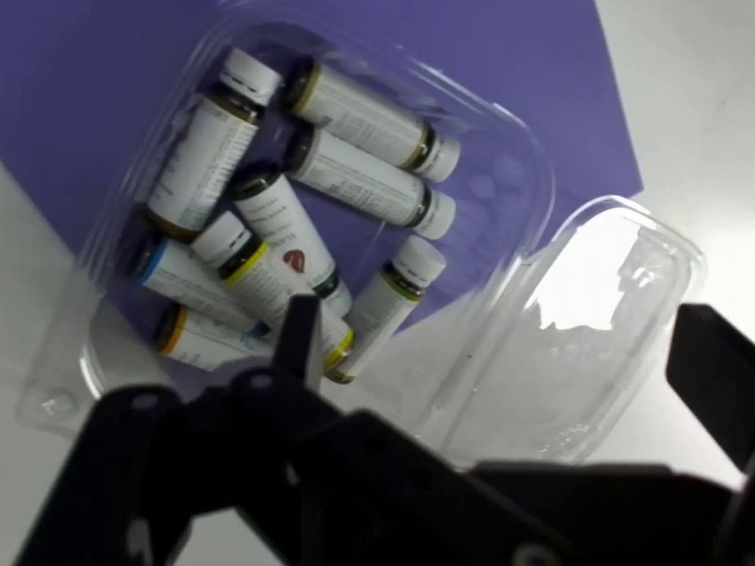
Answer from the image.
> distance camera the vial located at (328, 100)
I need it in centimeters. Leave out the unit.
25.8
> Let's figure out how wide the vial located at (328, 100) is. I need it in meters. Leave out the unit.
0.023
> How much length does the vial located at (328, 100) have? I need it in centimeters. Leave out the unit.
8.2
